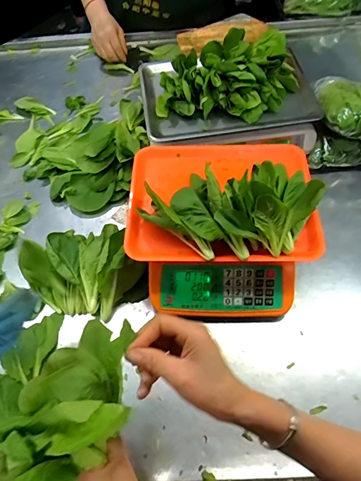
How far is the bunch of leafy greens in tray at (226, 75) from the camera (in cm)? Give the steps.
Opposite edges: (160, 79), (295, 75)
True size ≈ 26.2 cm
Apparent size = √((295 - 160)² + (79 - 75)²) = 135 px
Focal length ≈ 360 px
Depth = focal length · true size / apparent size = 360 · 26.2 / 135 = 69.9 cm
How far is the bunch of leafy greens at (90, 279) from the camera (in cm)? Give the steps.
Opposite edges: (19, 269), (146, 269)
True size ≈ 21.1 cm
Apparent size = 146 - 19 = 127 px
Depth = focal length · true size / apparent size = 360 · 21.1 / 127 = 59.8 cm
